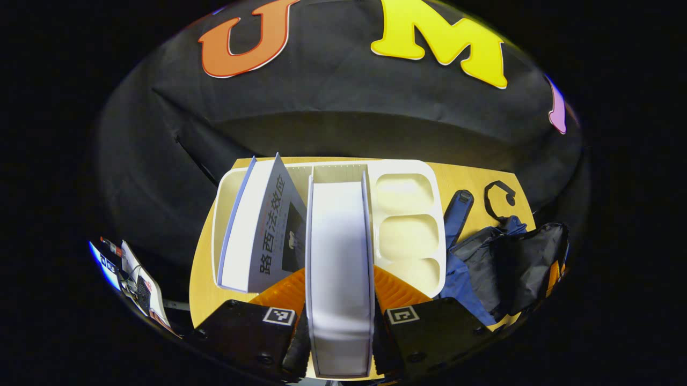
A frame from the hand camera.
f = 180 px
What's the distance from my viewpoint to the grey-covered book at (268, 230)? 0.140 metres.
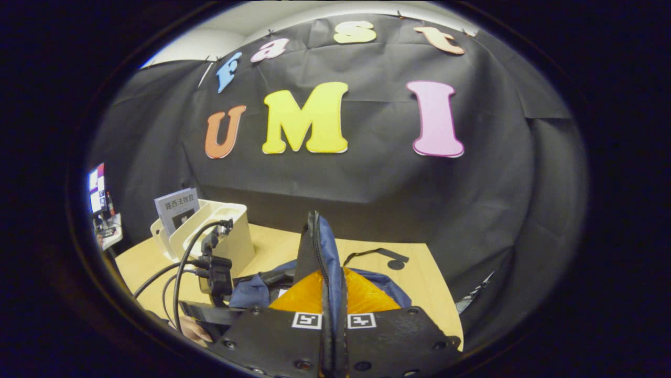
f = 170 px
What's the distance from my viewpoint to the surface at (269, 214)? 0.705 metres.
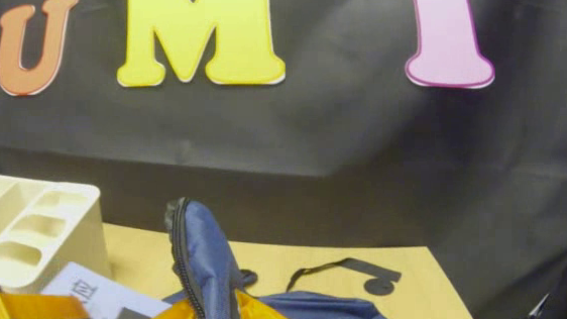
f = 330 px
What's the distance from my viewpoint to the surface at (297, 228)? 0.646 metres.
